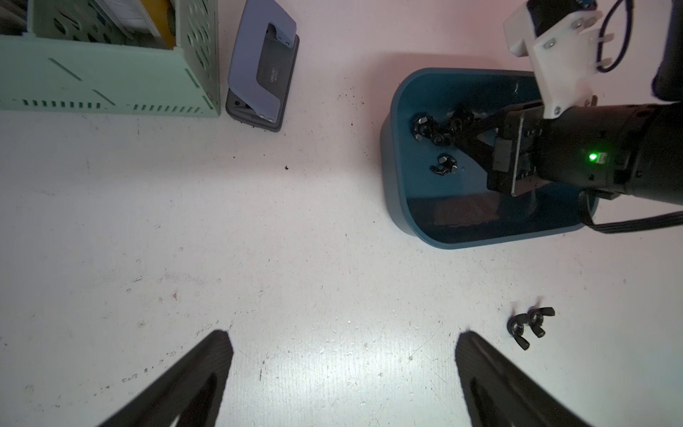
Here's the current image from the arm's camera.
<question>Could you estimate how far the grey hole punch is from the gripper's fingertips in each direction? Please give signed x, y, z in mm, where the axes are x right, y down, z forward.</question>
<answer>(-70, -155, 132)</answer>
